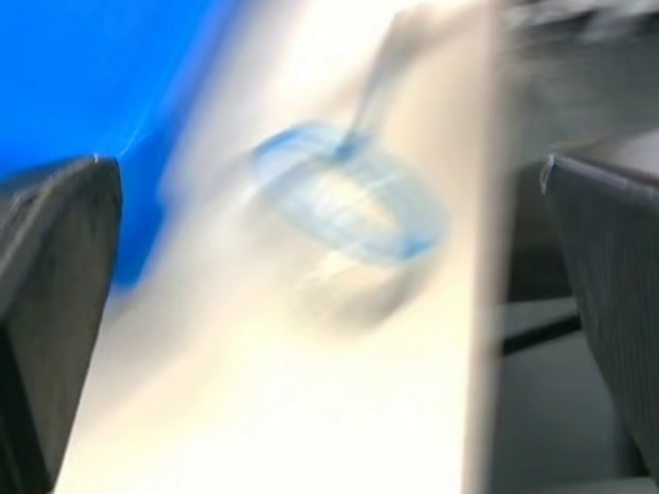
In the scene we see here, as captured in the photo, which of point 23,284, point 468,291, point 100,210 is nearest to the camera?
point 23,284

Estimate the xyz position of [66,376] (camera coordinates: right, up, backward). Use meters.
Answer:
(-0.031, -0.015, -0.072)

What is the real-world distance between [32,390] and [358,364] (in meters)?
0.144

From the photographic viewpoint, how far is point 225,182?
0.224 m

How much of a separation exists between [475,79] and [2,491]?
26.1 cm

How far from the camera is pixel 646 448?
0.257 ft

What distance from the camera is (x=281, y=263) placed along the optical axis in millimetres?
212

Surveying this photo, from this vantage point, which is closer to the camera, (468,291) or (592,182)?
(592,182)

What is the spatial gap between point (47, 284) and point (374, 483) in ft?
0.455

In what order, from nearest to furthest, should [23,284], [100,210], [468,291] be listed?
[23,284] < [100,210] < [468,291]

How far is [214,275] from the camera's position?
8.04 inches

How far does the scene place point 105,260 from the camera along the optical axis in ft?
0.289

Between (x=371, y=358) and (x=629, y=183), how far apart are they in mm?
129

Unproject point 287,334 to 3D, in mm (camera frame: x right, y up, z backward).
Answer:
(-14, -27, -199)

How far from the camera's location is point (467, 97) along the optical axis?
27.4 cm

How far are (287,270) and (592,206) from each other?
0.133 meters

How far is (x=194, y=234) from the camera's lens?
0.210m

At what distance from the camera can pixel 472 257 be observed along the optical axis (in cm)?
22.6

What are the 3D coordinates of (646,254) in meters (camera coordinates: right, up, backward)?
(0.037, -0.001, -0.075)

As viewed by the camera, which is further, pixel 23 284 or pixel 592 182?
pixel 592 182

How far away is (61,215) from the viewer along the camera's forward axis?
6.8cm

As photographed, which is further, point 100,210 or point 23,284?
point 100,210

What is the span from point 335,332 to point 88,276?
0.130m
